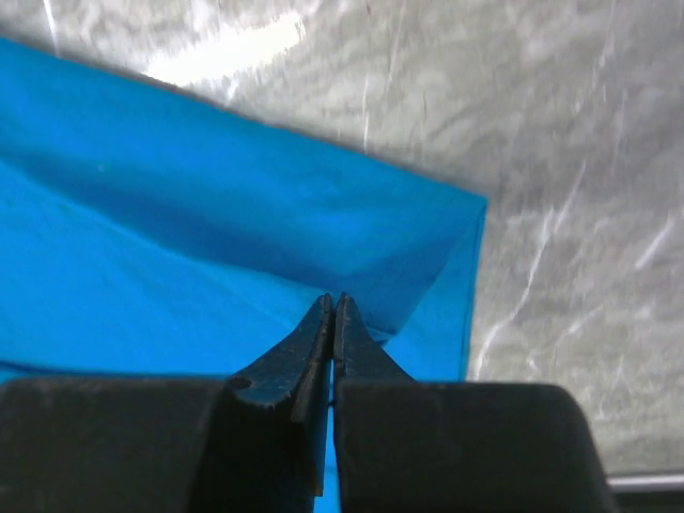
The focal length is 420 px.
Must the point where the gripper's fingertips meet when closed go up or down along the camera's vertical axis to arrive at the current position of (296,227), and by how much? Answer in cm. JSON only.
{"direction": "up", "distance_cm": 3.2}

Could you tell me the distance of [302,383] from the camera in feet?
0.250

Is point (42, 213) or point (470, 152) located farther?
point (42, 213)

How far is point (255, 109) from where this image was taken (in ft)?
0.602

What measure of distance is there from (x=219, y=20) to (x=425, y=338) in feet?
0.574

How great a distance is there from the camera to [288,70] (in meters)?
0.174

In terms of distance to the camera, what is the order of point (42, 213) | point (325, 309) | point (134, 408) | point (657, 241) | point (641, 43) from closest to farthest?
1. point (134, 408)
2. point (325, 309)
3. point (641, 43)
4. point (657, 241)
5. point (42, 213)

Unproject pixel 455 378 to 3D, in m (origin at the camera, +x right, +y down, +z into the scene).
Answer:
(0.058, 0.068, 0.230)

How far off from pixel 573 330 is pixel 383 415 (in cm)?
20.9

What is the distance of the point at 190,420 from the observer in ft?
0.105

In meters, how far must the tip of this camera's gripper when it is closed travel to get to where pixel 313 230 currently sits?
0.062

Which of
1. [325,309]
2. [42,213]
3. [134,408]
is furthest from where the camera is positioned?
[42,213]

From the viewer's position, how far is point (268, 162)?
0.188 m

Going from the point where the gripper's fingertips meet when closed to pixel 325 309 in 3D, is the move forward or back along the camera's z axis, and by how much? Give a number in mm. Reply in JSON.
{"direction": "back", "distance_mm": 21}

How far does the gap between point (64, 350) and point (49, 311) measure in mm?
30

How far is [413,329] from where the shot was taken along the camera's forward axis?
21.9 centimetres

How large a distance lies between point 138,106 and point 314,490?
6.90 inches

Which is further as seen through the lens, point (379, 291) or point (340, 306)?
point (379, 291)

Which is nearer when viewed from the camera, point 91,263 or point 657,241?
point 657,241

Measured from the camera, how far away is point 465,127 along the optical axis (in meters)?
0.174

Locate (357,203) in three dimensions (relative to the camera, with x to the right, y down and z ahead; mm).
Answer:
(3, -23, 193)

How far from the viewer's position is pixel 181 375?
0.857 ft

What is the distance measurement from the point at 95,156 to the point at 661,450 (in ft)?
1.099

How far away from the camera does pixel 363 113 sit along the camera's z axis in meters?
0.178

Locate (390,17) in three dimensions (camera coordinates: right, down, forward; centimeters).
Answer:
(1.5, -9.1, 16.0)

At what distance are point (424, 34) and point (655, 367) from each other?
0.197 metres

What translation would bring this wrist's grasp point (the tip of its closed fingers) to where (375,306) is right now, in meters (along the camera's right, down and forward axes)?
(0.018, 0.008, 0.067)
